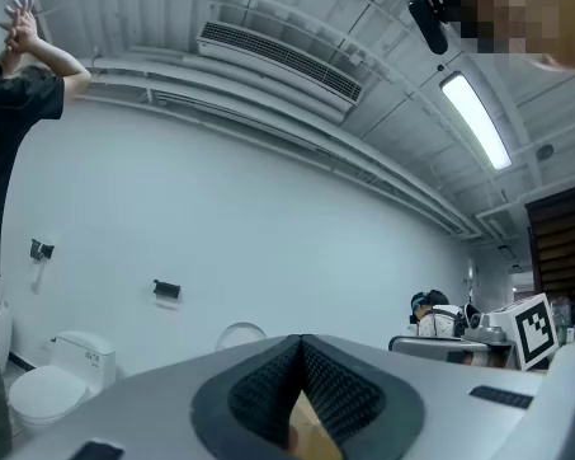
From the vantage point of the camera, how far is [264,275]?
1.480 meters

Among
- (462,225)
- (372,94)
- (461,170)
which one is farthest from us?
(462,225)

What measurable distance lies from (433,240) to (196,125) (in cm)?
345.9

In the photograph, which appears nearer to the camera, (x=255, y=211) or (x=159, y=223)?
(x=159, y=223)

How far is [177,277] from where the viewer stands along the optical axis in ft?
4.113

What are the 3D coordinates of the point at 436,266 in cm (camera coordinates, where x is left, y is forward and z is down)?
(-222.8, 238.4, 51.8)

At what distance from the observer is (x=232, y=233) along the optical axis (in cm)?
148.9

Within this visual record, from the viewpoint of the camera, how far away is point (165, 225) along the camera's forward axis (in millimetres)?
1320

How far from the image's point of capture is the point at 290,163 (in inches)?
74.17

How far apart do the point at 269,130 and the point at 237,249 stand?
1.170 meters

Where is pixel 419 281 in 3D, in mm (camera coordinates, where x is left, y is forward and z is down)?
(-1734, 2140, 660)

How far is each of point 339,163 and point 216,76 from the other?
144.0 centimetres

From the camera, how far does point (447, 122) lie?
1290mm

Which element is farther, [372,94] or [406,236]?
[406,236]

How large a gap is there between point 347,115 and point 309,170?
69.8 cm

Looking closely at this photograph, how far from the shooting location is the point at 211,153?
1.615 metres

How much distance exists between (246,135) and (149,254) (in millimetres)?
1318

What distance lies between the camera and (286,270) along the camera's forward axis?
1554 millimetres

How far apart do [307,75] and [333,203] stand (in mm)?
1181

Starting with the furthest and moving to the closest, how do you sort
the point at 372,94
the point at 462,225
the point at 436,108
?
the point at 462,225 > the point at 372,94 > the point at 436,108

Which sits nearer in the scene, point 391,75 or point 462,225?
point 391,75

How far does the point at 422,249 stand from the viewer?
2.334 metres

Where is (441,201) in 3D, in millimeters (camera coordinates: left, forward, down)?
(-1916, 1994, -389)
